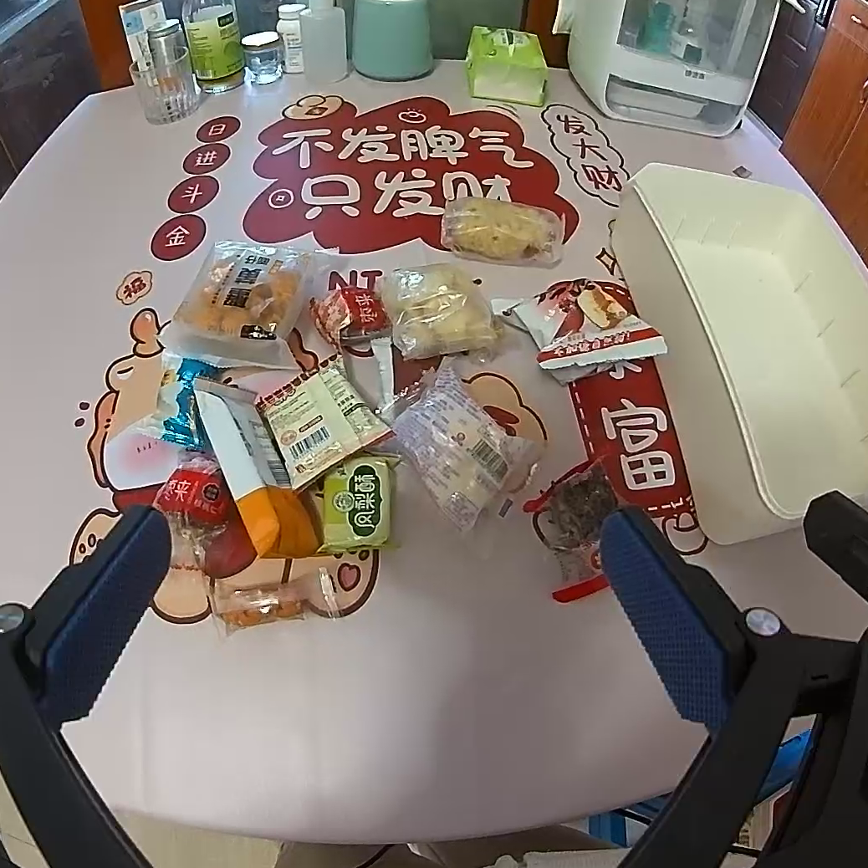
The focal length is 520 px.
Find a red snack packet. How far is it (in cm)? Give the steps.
Pixel: (348, 316)
Edges: (316, 327), (382, 304)
Size in the image = √((382 − 316)² + (327 − 304)²) = 70 px
True size ≈ 5.0 cm
Distance from the camera = focal length × true size ÷ size in the image = 520 × 5.0 ÷ 70 = 37.1 cm
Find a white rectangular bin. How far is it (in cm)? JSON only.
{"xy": [799, 391], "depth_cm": 34.5}
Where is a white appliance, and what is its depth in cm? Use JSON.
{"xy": [668, 11], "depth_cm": 44.3}
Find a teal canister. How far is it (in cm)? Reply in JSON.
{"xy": [390, 41], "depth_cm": 57.1}
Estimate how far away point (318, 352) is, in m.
0.374
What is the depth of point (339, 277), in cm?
41.6
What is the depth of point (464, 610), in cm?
27.2
